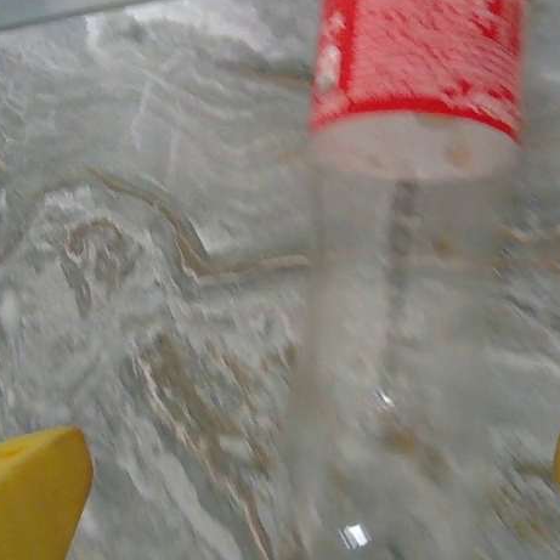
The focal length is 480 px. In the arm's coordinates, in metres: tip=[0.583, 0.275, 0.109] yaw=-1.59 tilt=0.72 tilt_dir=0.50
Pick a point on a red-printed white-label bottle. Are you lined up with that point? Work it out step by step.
Red-printed white-label bottle: at (416, 122)
Spot straight below the gripper: (416, 404)
Error right in the image ≈ 0.018 m
Error up in the image ≈ 0.075 m
Image right, in the arm's axes = (cos(yaw), sin(yaw)) = (cos(-1.59), sin(-1.59)) = (-0.019, -1.000)
Image up, in the arm's axes = (-sin(yaw), cos(yaw)) = (1.000, -0.019)
Move = error right × image right + error up × image up = 0.018 × (-0.019, -1.000) + 0.075 × (1.000, -0.019) = (0.075, -0.019) m
Target = tip + move = (0.583, 0.275) + (0.075, -0.019) = (0.658, 0.256) m
Distance to move = √(0.075² + (-0.019)²) = 0.077 m
Lined up (within 0.02 m)? 0.077 ≥ 0.02, so no
